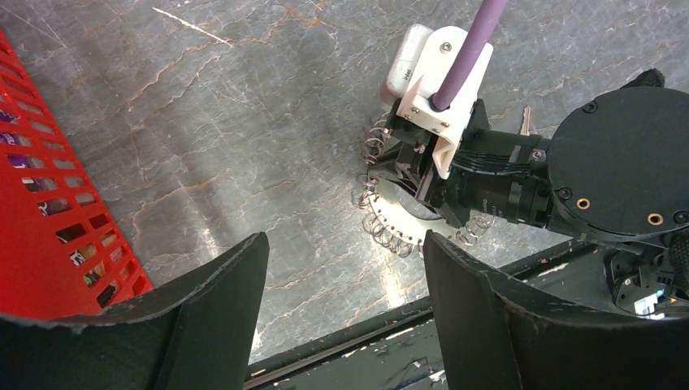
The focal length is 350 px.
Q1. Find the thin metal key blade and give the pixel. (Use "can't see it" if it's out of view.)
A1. column 526, row 122

